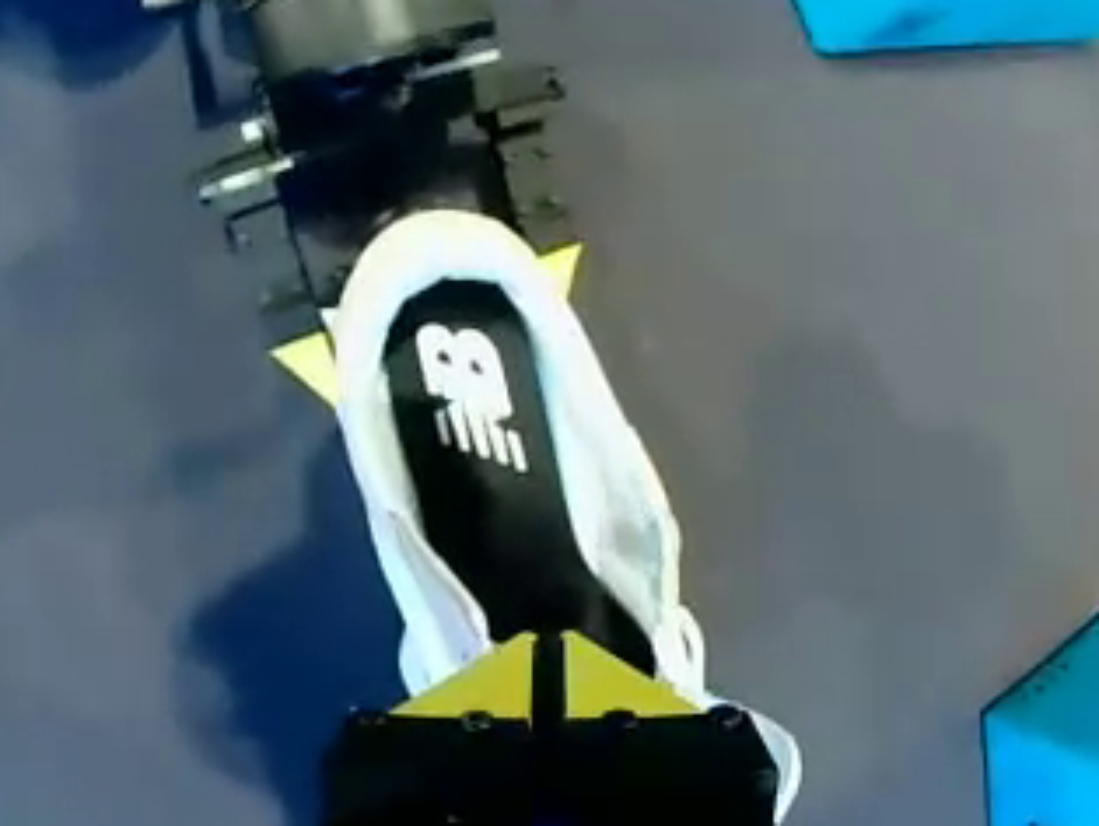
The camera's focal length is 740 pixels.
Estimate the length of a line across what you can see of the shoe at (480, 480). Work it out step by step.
True size ≈ 9.1 cm
Opposite edges: (368, 508), (640, 441)
Apparent size = sqrt((640 - 368)^2 + (508 - 441)^2) = 280 px
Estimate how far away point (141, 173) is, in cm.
28.6
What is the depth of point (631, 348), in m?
0.331
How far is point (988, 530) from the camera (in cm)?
37.5
